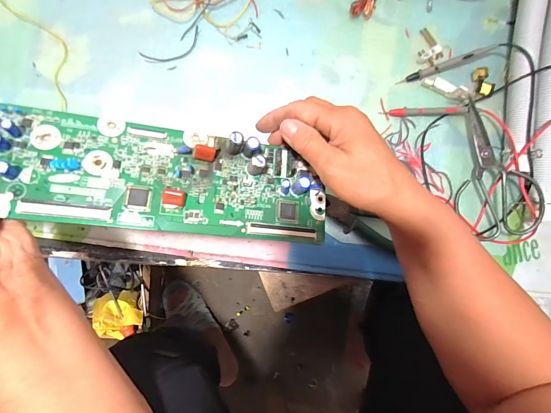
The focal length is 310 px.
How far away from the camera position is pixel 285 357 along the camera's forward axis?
0.72 m

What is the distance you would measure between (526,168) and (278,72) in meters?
0.36

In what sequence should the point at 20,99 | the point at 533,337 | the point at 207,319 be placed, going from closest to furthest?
the point at 533,337
the point at 20,99
the point at 207,319

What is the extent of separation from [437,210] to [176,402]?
1.044ft

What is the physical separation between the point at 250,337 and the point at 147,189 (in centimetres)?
57.1

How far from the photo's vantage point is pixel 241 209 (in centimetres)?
26.3

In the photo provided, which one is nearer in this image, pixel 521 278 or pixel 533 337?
pixel 533 337

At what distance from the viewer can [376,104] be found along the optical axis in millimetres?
440

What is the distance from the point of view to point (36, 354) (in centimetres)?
21.0

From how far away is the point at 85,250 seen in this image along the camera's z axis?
442 millimetres

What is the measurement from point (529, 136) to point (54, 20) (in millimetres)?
681

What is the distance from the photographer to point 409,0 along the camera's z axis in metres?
0.45

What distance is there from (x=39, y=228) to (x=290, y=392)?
0.61 meters

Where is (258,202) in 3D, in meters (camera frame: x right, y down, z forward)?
(-0.015, -0.003, 0.268)

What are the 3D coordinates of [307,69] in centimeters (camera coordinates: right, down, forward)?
(4.7, -19.8, 44.1)

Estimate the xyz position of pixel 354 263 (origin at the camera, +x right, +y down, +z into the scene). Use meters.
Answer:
(0.113, 0.082, 0.435)

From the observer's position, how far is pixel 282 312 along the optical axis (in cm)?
71.4

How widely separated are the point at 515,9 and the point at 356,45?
23.0 cm

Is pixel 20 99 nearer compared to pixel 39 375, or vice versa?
pixel 39 375

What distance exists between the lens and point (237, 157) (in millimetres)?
272

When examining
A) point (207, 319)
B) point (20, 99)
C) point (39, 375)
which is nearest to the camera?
point (39, 375)

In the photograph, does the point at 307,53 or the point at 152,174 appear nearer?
the point at 152,174

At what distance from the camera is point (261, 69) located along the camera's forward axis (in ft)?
1.45
